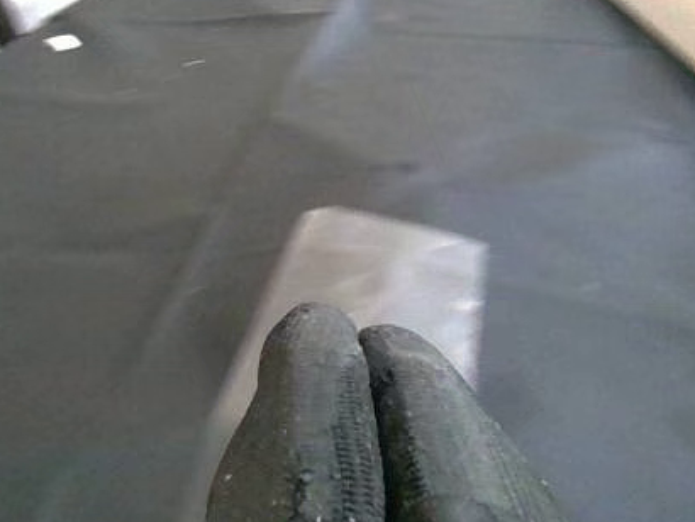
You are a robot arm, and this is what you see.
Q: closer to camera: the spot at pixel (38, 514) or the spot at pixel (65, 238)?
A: The spot at pixel (38, 514).
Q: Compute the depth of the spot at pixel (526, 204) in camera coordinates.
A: Approx. 25.1 cm.
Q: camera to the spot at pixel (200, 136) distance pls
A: Approx. 29.1 cm.
